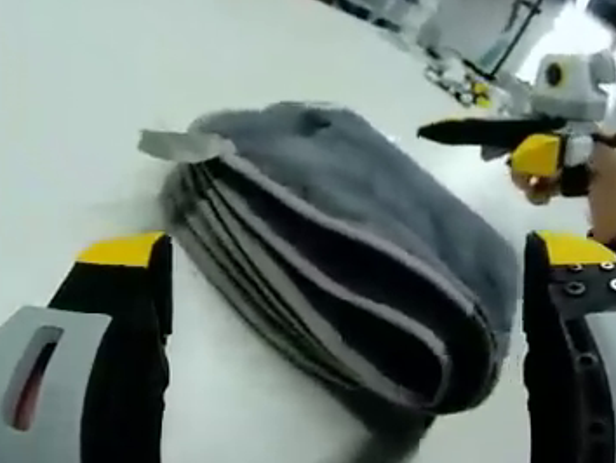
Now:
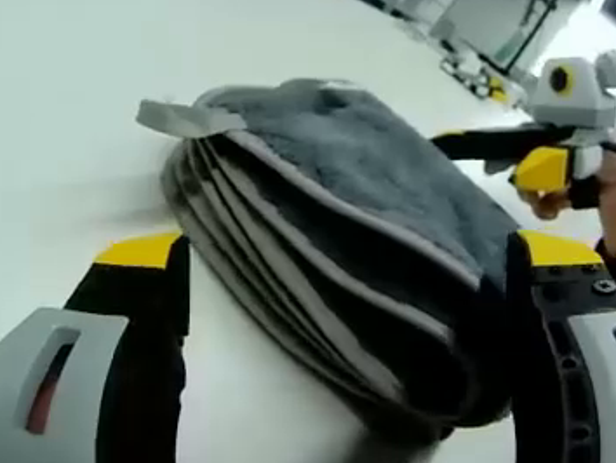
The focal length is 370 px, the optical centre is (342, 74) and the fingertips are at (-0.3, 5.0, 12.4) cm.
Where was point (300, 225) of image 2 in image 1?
[287, 238]
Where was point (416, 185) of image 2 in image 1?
[393, 198]
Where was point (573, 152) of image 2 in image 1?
[564, 140]
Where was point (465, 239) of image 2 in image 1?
[439, 245]
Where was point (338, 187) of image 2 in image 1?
[321, 201]
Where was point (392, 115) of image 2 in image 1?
[371, 132]
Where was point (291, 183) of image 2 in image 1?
[278, 200]
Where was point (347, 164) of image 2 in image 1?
[329, 180]
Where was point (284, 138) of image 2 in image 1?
[271, 159]
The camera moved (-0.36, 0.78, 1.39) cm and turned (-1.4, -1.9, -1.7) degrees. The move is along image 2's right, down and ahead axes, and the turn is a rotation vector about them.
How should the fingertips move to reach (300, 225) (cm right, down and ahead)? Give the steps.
Same point in image 1: (287, 238)
Lens distortion: too large to triangulate
Depth by eye ≈ 12.5 cm
Right of the camera ≈ -1.5 cm
Down from the camera ≈ 5.5 cm
From the fingertips = (right, down, depth) - fingertips = (-1.5, 5.5, 12.5) - (-0.3, 5.0, 12.4) = (-1.2, 0.5, 0.1) cm
Between the fingers? yes
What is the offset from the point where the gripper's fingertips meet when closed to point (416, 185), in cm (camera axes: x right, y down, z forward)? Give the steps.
Same point in image 1: (393, 198)
Lens distortion: too large to triangulate
Depth by eye ≈ 17.5 cm
Right of the camera ≈ 3.7 cm
Down from the camera ≈ 5.5 cm
From the fingertips = (right, down, depth) - fingertips = (3.7, 5.5, 17.5) - (-0.3, 5.0, 12.4) = (4.0, 0.5, 5.1) cm
Between the fingers? no
